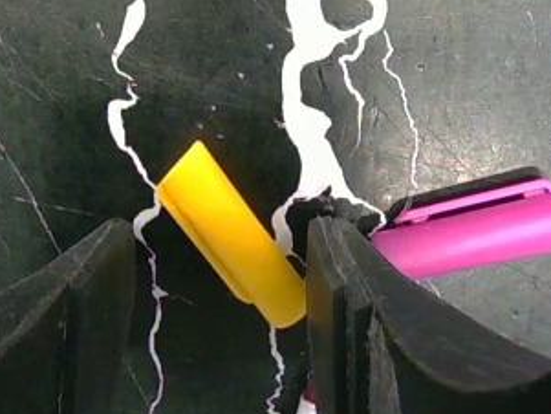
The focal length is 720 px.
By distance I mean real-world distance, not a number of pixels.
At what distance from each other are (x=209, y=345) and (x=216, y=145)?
0.151ft

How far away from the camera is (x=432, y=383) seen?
0.059 meters

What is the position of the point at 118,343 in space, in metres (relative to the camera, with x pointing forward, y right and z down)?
(0.129, -0.028, 0.024)

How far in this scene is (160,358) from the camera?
0.535 ft

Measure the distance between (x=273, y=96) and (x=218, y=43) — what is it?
0.050ft

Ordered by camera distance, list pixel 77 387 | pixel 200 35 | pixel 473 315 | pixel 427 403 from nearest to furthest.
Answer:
1. pixel 427 403
2. pixel 77 387
3. pixel 200 35
4. pixel 473 315

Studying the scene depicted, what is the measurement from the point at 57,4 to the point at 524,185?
0.325 feet

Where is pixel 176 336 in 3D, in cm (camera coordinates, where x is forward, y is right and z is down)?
(16.1, -2.2, 2.8)

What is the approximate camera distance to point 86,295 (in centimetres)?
10.2

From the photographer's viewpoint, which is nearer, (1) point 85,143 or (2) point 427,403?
(2) point 427,403

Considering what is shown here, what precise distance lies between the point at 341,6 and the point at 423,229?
0.047 meters

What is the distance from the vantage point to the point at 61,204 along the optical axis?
150mm

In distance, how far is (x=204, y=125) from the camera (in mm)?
145

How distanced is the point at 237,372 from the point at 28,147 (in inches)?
2.65

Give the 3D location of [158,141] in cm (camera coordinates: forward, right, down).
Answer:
(14.6, -2.4, -1.3)

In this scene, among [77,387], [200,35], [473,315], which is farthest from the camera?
[473,315]

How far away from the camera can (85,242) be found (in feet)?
0.406

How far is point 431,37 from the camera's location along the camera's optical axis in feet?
0.458

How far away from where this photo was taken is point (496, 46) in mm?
140

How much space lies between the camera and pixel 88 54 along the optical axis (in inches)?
5.48

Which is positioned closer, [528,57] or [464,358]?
[464,358]
